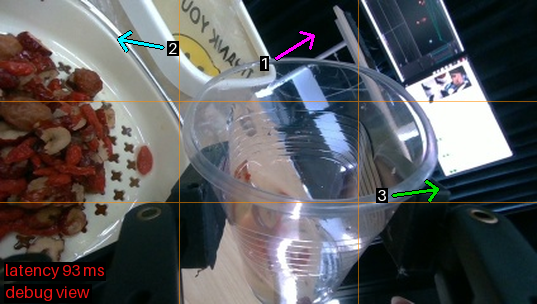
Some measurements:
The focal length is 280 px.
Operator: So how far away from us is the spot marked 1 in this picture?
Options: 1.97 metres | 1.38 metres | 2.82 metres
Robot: 1.97 metres
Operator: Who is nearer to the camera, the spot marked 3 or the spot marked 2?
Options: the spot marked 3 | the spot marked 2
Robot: the spot marked 3
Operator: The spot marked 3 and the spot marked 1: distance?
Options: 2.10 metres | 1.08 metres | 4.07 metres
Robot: 2.10 metres
